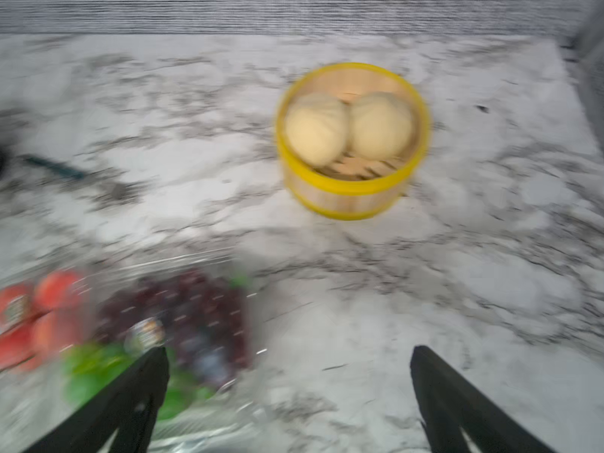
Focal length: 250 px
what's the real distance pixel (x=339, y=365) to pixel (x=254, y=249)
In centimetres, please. It's about 14.4 cm.
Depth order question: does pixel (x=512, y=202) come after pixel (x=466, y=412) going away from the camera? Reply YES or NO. YES.
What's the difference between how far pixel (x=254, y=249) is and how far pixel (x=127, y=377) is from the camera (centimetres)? Pixel (x=254, y=249) sits 22.2 cm further back.
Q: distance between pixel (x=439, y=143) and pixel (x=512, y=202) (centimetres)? Best guess: 10.5 cm.
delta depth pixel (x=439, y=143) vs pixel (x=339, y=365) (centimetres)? It's 9.1 cm farther away.
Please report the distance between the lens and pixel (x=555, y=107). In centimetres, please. That's 35.5 cm.
